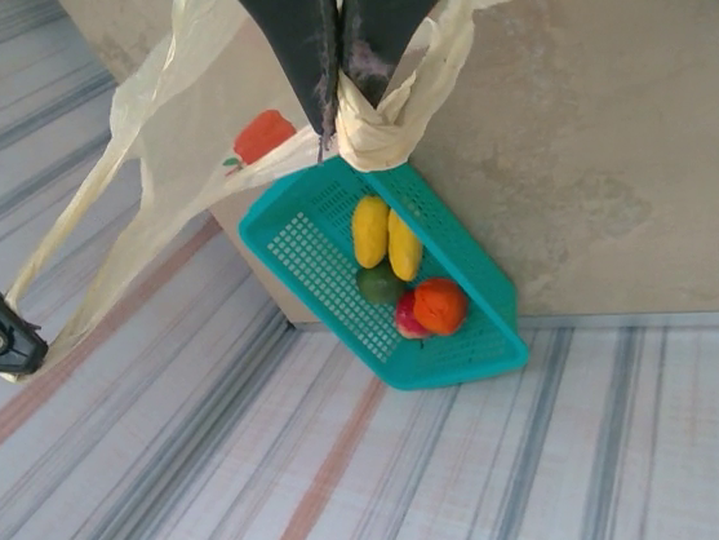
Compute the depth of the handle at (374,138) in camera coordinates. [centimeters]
9.5
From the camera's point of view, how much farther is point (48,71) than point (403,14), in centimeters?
69.0
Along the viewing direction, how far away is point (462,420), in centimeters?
66.8
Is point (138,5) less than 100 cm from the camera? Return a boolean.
true
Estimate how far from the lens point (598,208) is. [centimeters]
54.4
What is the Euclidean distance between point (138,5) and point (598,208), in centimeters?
62.2
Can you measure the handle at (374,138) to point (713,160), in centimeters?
49.1
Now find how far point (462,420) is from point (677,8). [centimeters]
49.8
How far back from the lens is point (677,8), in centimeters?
40.4
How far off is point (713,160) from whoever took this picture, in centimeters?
46.2
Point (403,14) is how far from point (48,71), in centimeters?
88.1
